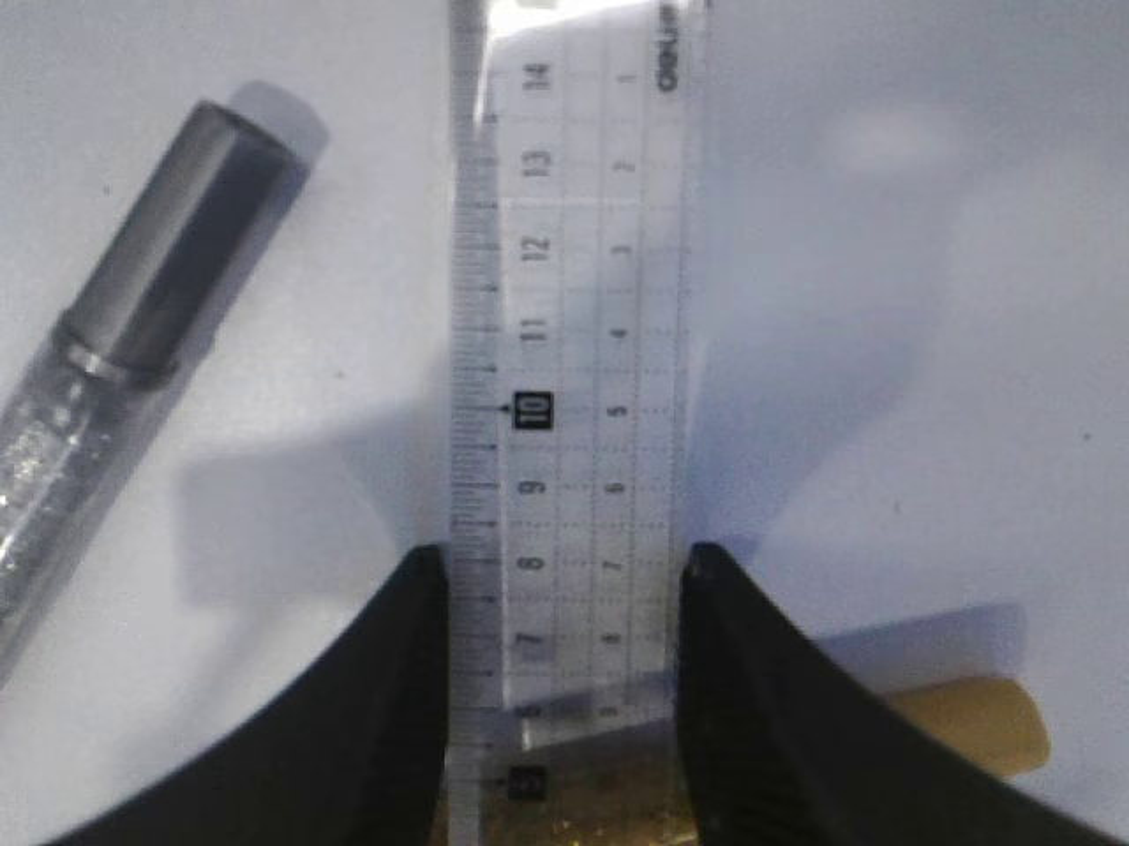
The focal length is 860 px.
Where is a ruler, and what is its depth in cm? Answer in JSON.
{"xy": [574, 92], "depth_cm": 10.4}
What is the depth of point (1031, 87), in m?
0.108
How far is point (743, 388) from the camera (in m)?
0.116
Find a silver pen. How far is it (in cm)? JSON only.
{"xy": [92, 388], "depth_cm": 10.0}
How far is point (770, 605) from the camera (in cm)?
9.8
